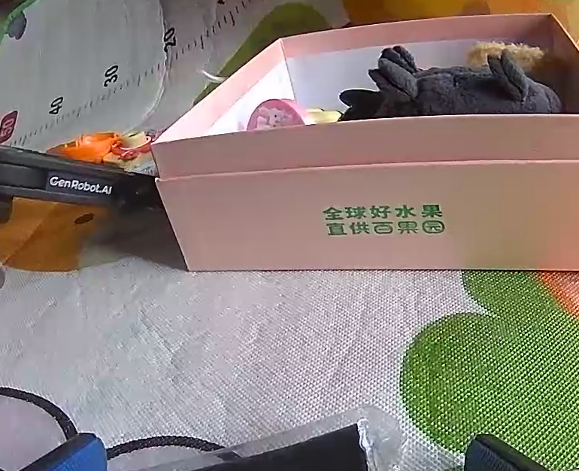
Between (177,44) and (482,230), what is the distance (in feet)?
1.71

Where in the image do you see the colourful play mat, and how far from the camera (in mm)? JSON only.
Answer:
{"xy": [201, 325], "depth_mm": 238}

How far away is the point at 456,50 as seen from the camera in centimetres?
35.9

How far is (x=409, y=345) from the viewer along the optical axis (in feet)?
0.66

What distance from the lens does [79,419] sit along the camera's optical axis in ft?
0.66

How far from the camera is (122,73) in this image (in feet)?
2.23

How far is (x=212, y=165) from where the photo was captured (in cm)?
23.8

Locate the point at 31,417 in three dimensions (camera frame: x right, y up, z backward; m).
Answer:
(-0.107, -0.073, -0.206)

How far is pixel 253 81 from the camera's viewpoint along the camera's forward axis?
0.35 meters

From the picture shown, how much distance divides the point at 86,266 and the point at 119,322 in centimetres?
7.0

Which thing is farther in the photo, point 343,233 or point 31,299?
point 31,299

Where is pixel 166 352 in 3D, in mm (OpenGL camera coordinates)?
(-51, -48, -226)

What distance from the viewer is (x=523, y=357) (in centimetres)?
18.2

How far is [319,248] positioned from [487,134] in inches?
3.49

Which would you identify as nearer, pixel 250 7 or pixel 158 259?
pixel 158 259

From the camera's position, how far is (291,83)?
0.40 m

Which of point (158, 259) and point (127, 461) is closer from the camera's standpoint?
point (127, 461)

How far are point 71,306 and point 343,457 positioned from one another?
0.19 meters
